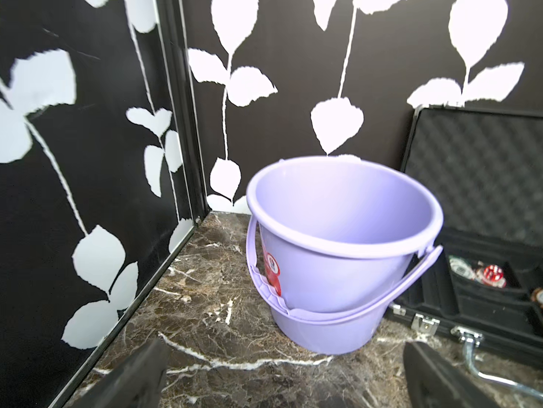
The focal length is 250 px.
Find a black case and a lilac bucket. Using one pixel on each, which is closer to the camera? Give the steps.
Black case: at (520, 174), depth ~ 41.4 cm
Lilac bucket: at (346, 217), depth ~ 37.5 cm
Compare the depths: 37.5 < 41.4
Closer to the camera: lilac bucket
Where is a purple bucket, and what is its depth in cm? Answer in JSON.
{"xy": [331, 332], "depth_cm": 26.8}
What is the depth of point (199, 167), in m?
0.56
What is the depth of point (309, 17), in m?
0.41
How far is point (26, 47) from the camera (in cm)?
24.3
